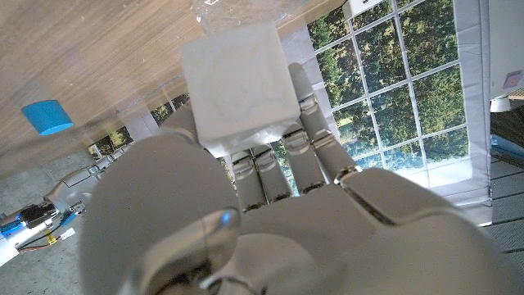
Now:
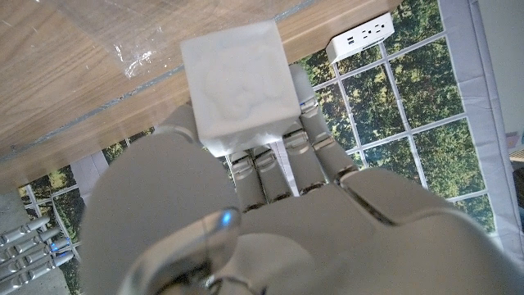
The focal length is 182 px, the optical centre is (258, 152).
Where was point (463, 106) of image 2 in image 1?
[458, 53]
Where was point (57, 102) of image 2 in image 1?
[159, 77]
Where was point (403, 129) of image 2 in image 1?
[405, 77]
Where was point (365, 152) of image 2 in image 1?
[371, 99]
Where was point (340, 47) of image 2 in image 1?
[355, 5]
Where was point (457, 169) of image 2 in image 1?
[445, 108]
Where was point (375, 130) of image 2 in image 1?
[381, 80]
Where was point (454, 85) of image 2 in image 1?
[453, 34]
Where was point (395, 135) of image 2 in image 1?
[398, 83]
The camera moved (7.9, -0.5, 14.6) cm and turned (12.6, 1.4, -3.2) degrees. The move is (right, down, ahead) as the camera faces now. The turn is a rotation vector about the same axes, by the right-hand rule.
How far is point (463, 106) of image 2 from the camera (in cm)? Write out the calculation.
Same point in image 1: (458, 53)
Lens distortion: small, but non-square pixels can throw off triangulation
Depth ≈ 47.2 cm
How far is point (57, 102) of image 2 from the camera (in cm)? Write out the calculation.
Same point in image 1: (159, 77)
Lens distortion: small, but non-square pixels can throw off triangulation
Depth ≈ 27.3 cm
